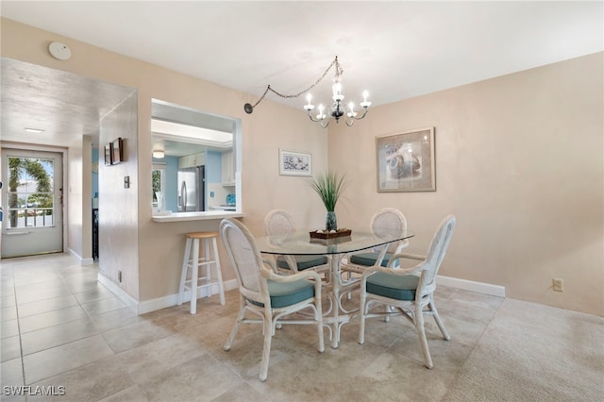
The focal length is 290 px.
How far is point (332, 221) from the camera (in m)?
2.67
